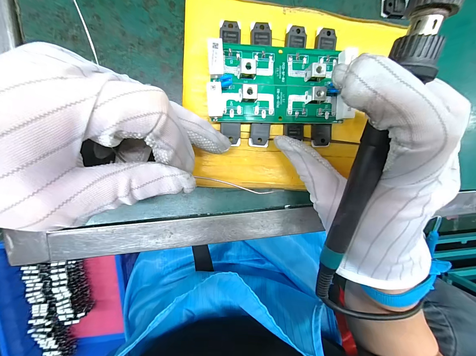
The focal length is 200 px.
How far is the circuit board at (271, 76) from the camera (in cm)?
14.9
